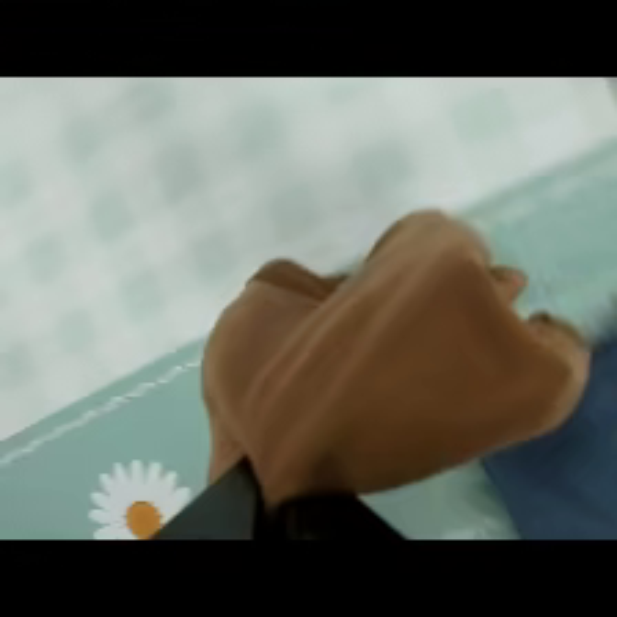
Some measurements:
Q: Camera-to-point 136,260 range (mm)? Say it as you would aloud.
A: five hundred ninety-eight millimetres
Q: Give the depth of point 381,117 relative to the camera. (in mm) Say it as you would aloud.
A: five hundred twenty millimetres
Q: From this vantage point, how far off is point 249,252 (mm)? Say it as you would aloud.
A: five hundred sixty-five millimetres
Q: which one is more distant point 315,141 or point 103,516
A: point 103,516
Q: Say whether point 601,263 sits closer to the lens than point 97,95 does. True or false?
A: true
Q: Taking depth into account, what's the distance between point 601,263 and point 136,260 (mm)? Say it as you would aloud.
A: three hundred ninety-six millimetres
Q: Estimate the distance that separates point 249,252 and point 97,95. (in mm) Say it as you would aloud.
A: two hundred ten millimetres
